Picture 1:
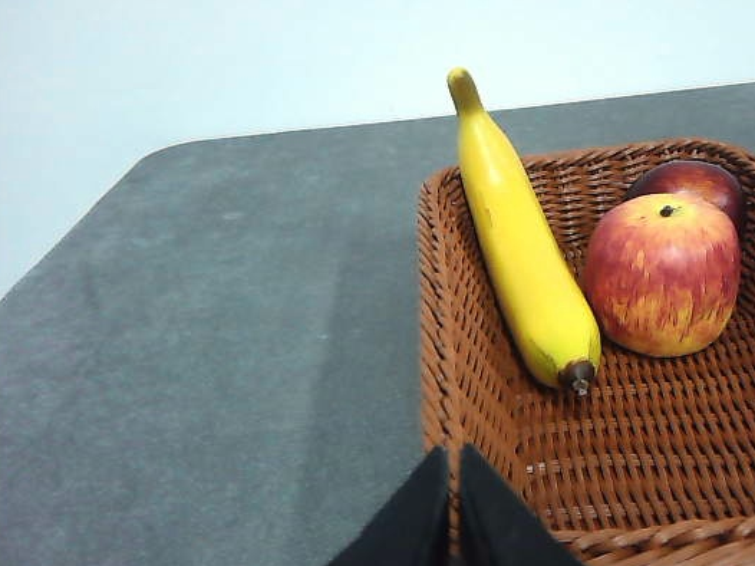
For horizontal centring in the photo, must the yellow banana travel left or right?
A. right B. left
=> B
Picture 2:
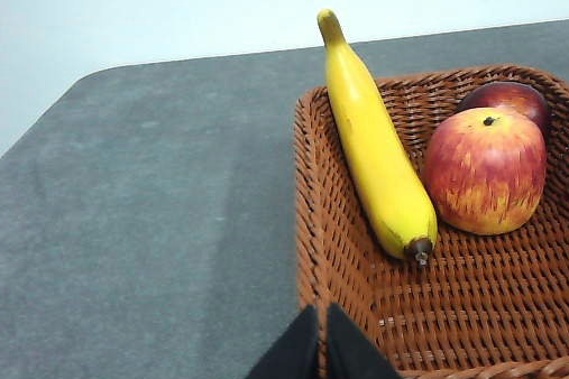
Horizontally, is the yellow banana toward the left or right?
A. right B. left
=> A
